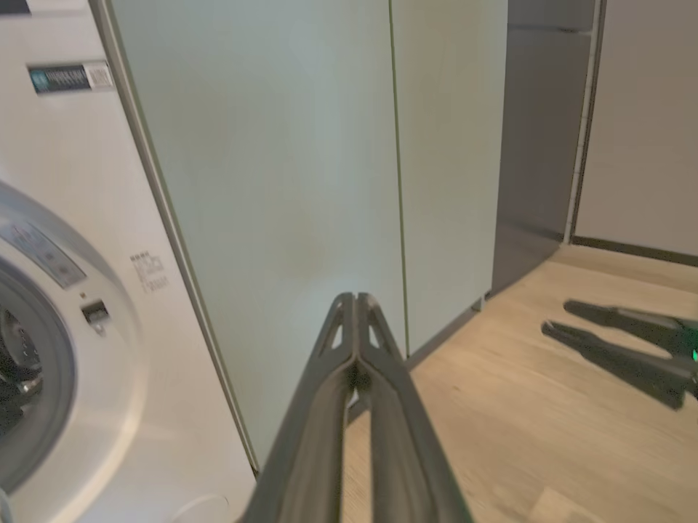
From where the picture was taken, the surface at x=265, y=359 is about 555 millimeters away.
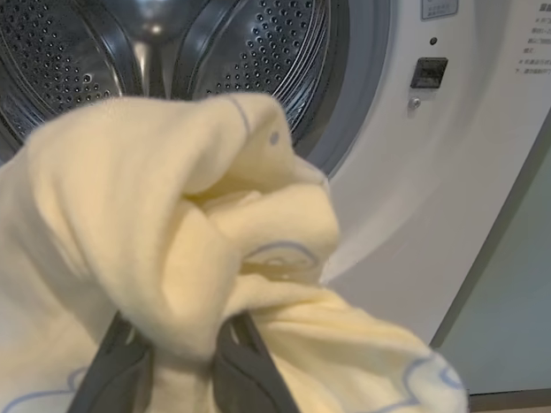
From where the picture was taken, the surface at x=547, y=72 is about 350 millimeters away.
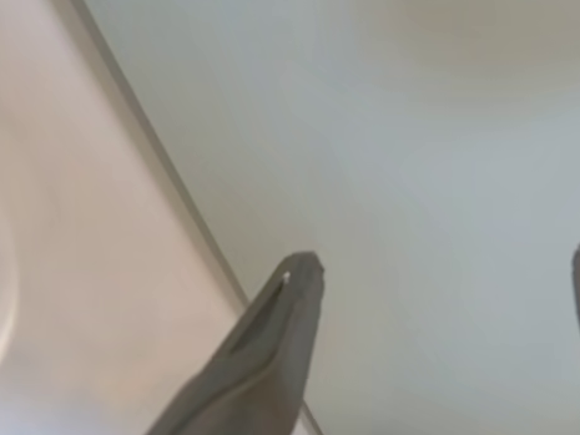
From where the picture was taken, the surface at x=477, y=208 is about 299 millimeters away.
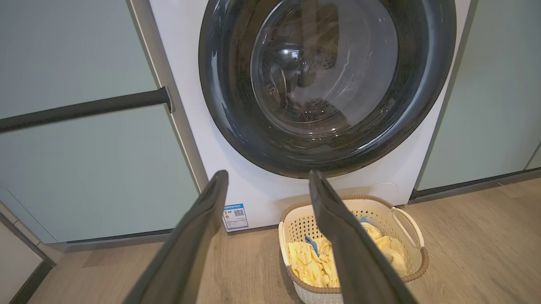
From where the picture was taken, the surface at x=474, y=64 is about 442 millimeters away.
